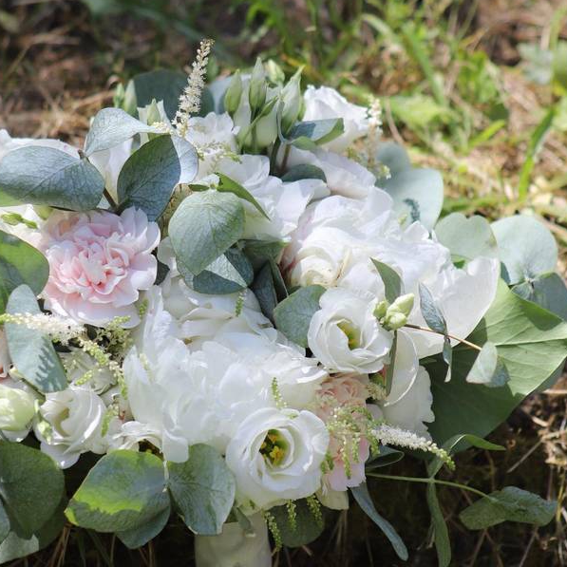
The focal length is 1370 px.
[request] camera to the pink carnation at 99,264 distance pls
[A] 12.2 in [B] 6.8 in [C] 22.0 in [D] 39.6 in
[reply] [C] 22.0 in
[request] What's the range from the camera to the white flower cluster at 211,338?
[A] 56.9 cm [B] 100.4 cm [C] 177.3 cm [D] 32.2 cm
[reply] [A] 56.9 cm
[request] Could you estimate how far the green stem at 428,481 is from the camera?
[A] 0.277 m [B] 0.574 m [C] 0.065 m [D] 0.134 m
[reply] [B] 0.574 m
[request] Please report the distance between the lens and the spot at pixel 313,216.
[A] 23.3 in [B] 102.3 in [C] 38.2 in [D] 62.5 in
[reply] [A] 23.3 in
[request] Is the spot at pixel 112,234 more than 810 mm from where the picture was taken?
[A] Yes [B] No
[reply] [B] No
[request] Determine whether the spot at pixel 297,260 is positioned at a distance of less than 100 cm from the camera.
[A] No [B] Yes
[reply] [B] Yes
